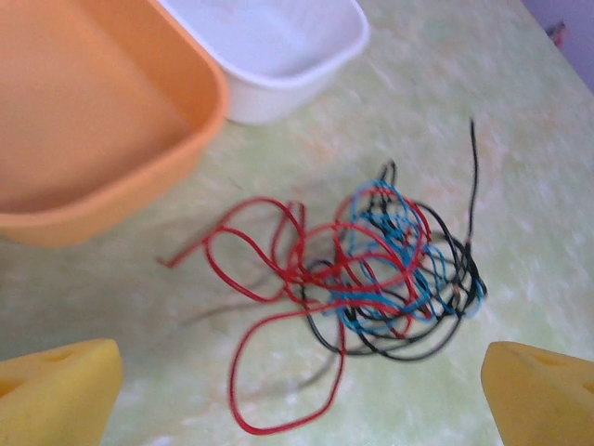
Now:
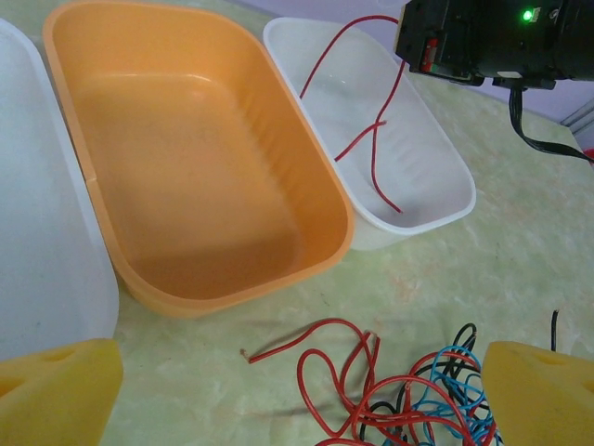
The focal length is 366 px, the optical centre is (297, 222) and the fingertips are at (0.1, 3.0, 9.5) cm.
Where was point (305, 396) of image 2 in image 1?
[226, 278]
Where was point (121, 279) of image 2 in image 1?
out of view
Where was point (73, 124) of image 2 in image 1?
out of view
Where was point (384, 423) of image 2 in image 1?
[320, 277]
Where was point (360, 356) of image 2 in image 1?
[287, 227]
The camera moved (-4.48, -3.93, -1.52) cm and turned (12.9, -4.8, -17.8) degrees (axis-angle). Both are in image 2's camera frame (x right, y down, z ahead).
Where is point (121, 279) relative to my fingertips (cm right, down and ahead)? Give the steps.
Match in image 1: out of view, so can't triangulate
Depth by eye ~ 19.5 cm
Right of the camera = (x - centre x) * depth / focal length = (121 - 297) * 19.5 / 366 = -9.4 cm
Down from the camera = (y - centre y) * depth / focal length = (279 - 222) * 19.5 / 366 = 3.0 cm
From the fingertips = (right, down, depth) - fingertips = (-9.4, 3.0, 19.5) - (0.1, 3.0, 9.5) = (-9.5, 0.0, 10.0) cm
Is that point where the fingertips would close? no
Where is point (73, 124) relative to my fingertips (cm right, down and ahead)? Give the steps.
Match in image 1: out of view, so can't triangulate
Depth by eye ~ 20.6 cm
Right of the camera = (x - centre x) * depth / focal length = (73 - 297) * 20.6 / 366 = -12.6 cm
Down from the camera = (y - centre y) * depth / focal length = (124 - 222) * 20.6 / 366 = -5.5 cm
From the fingertips = (right, down, depth) - fingertips = (-12.6, -5.5, 20.6) - (0.1, 3.0, 9.5) = (-12.7, -8.5, 11.1) cm
Is that point where the fingertips would close? no
